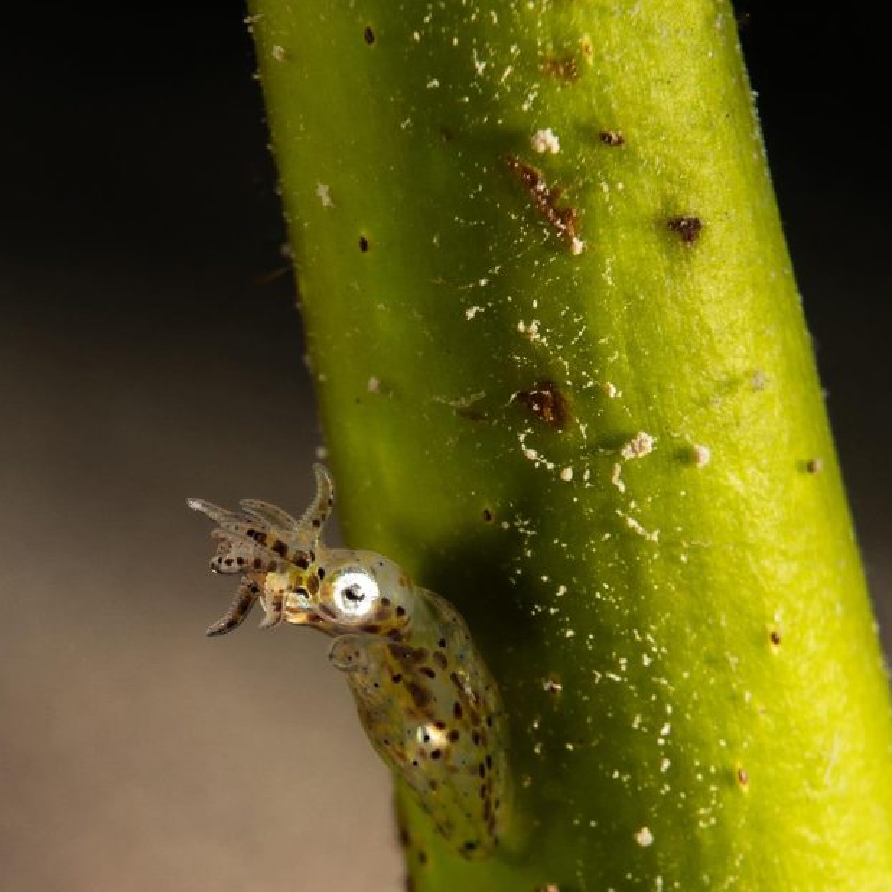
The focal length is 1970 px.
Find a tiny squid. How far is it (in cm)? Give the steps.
Position in the image: (378, 657)
Endpoints: (248, 501), (505, 804)
Size in the image = sqrt((505 - 248)**2 + (804 - 501)**2) = 397 px
Physical size ~ 1.1 cm
Distance = focal length * physical size / size in the image = 1970 * 1.1 / 397 = 5.5 cm
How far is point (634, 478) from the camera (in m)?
0.05
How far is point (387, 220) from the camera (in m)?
0.05
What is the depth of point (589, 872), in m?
0.05
